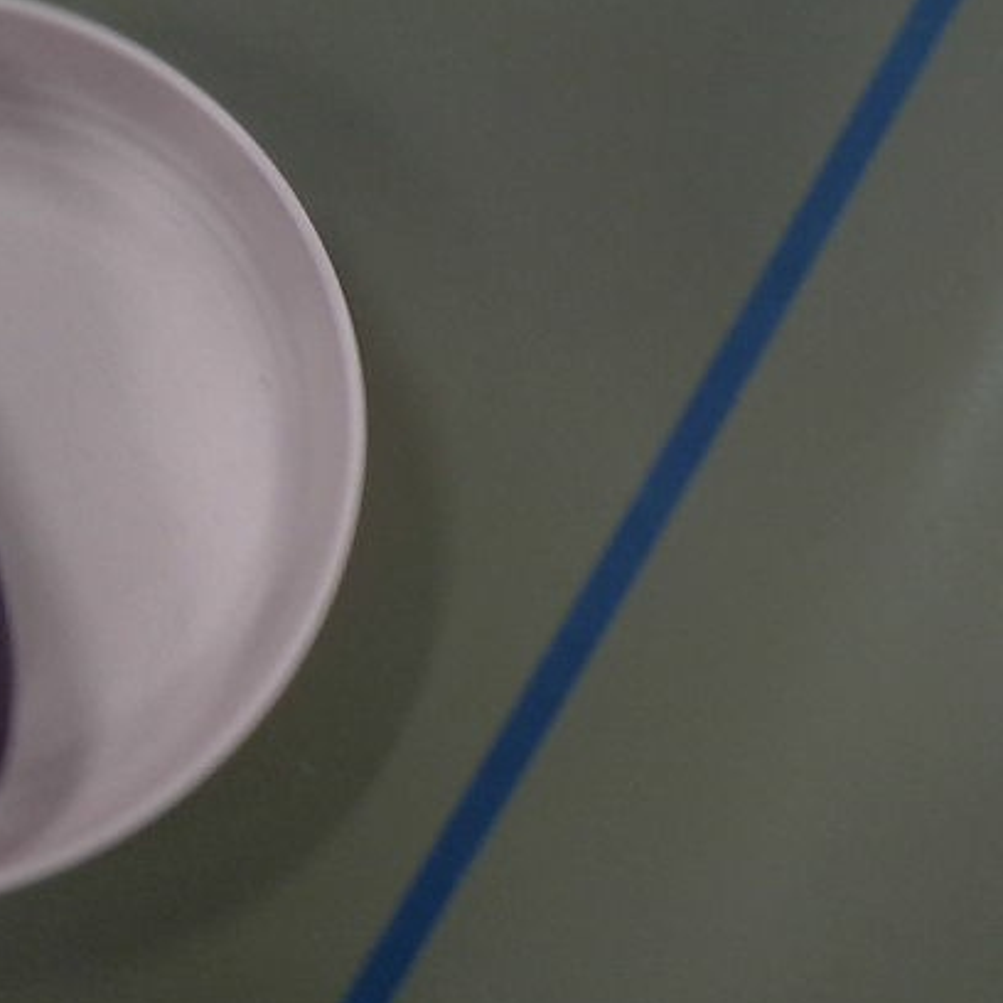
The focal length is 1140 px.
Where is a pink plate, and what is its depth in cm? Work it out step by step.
Pixel: (114, 293)
Edge pixels: (122, 40), (122, 837)
Span in the image = 837 − 40 = 797 px
Real span ≈ 17.0 cm
Depth = focal length × real span / span in the image = 1140 × 17.0 / 797 = 24.3 cm
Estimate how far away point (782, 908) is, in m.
0.277
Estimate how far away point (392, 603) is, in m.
0.271
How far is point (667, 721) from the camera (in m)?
0.276
